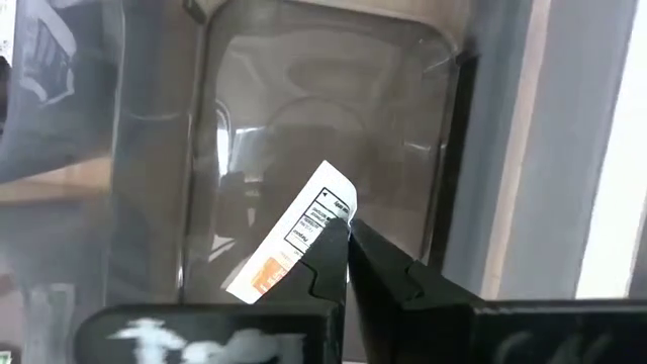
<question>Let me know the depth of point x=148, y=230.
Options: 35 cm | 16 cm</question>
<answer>16 cm</answer>
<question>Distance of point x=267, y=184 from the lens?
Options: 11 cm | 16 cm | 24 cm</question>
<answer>16 cm</answer>
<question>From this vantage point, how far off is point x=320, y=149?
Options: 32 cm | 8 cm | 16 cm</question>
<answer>16 cm</answer>
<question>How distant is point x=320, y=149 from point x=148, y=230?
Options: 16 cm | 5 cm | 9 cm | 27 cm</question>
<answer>9 cm</answer>
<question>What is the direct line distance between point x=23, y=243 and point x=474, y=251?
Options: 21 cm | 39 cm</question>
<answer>21 cm</answer>
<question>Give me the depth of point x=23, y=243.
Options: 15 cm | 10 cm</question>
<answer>15 cm</answer>
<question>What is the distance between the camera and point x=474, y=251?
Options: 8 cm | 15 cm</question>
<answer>15 cm</answer>
